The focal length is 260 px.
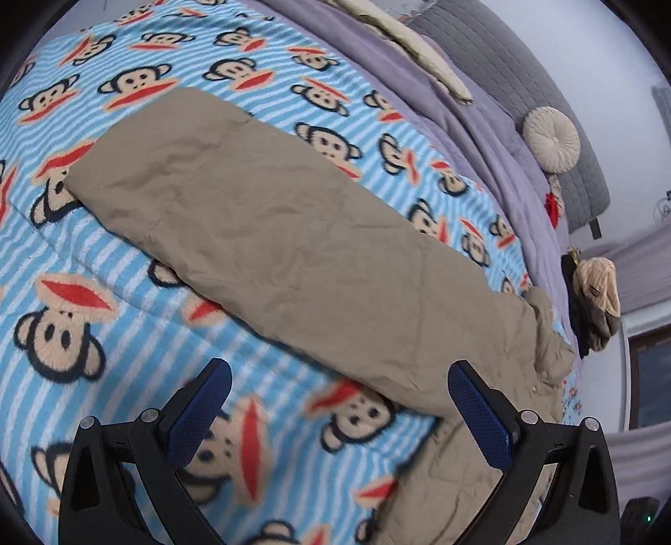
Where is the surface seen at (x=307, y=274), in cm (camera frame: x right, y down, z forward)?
(-1.9, -0.7, 15.7)

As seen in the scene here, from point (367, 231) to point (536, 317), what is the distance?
1.155 ft

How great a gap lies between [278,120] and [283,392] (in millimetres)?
232

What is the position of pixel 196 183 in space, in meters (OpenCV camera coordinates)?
(-0.089, -0.065, 0.136)

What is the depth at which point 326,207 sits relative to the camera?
0.596ft

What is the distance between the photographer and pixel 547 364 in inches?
13.08

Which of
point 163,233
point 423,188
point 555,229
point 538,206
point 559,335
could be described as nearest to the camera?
point 163,233

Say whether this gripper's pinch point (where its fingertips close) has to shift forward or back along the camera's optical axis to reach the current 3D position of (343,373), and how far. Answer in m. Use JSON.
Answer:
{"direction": "forward", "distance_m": 0.024}

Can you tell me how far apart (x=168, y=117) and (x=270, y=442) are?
24.3 cm

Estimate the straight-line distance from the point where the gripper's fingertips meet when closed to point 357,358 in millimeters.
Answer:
30

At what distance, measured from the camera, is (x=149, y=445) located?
4.9cm

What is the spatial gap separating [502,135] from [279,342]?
4.020 feet

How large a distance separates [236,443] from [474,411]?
0.435 feet

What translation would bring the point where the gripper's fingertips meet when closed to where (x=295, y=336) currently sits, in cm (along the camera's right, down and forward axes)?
(-2.4, -0.6, 1.5)

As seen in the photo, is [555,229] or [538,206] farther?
[555,229]

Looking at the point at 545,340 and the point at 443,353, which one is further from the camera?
the point at 545,340

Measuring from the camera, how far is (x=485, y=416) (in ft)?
0.235

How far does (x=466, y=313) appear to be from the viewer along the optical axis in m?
0.229

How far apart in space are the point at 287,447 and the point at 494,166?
0.605 m

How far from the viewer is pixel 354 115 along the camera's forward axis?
0.895 ft

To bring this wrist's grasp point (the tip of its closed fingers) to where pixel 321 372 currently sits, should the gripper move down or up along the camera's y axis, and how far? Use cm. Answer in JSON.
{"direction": "down", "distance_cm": 2.1}

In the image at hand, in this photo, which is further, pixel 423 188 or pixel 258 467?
pixel 423 188

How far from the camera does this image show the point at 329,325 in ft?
0.509

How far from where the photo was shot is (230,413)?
0.134 m

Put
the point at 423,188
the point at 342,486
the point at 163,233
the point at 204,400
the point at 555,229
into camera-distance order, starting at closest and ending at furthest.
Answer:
1. the point at 204,400
2. the point at 163,233
3. the point at 342,486
4. the point at 423,188
5. the point at 555,229

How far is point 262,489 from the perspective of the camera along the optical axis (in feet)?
0.394

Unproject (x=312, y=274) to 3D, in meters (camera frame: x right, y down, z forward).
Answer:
(-0.016, -0.008, 0.159)
